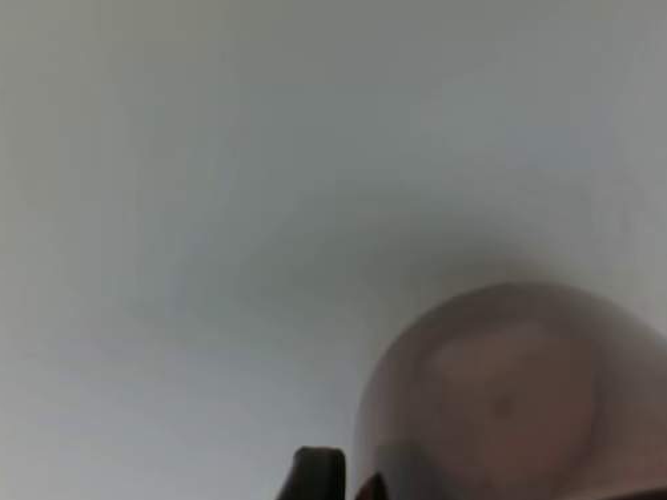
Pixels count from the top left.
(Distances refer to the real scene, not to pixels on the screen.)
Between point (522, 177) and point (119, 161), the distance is 3 inches.
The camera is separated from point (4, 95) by 6 inches.
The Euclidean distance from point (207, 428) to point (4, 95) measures 3 inches.
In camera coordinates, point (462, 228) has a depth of 7 inches.
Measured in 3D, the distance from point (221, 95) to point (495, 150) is 2 inches.
